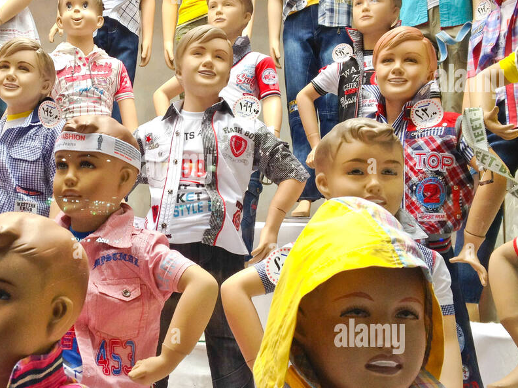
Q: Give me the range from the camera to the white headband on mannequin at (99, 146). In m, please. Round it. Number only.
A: 2.3
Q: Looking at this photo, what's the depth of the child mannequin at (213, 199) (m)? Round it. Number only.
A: 2.5
